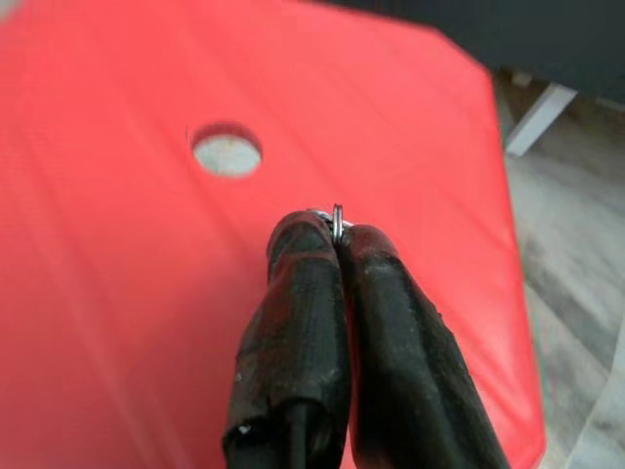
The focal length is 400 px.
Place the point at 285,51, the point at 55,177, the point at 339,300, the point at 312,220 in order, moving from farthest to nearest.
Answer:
the point at 285,51, the point at 55,177, the point at 312,220, the point at 339,300

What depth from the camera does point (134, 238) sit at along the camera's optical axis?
12.9cm

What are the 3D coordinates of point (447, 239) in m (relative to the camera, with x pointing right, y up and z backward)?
(0.055, -0.003, -0.158)

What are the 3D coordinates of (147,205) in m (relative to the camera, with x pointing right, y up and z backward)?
(-0.057, 0.009, -0.136)

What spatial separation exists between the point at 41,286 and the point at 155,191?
0.046m

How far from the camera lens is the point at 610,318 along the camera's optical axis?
26.14 inches

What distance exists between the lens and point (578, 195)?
80.5cm

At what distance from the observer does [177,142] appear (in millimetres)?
155

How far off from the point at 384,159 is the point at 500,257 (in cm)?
6.4

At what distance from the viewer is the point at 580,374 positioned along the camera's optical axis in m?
0.603

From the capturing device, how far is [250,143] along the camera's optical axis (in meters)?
0.167

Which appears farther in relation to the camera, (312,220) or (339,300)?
(312,220)

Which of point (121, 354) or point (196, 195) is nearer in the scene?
point (121, 354)

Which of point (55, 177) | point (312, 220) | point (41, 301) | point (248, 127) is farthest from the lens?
point (248, 127)

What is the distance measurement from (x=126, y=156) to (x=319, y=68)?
0.346 feet

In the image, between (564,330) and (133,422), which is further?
(564,330)

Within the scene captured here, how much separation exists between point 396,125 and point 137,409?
0.158 metres

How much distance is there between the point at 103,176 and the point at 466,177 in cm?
15.2

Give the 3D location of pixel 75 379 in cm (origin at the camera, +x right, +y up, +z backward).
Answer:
(-6.2, -3.9, -10.4)

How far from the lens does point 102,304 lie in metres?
0.116

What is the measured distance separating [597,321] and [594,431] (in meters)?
0.178

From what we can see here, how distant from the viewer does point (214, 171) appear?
0.498ft

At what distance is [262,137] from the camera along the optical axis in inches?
6.56
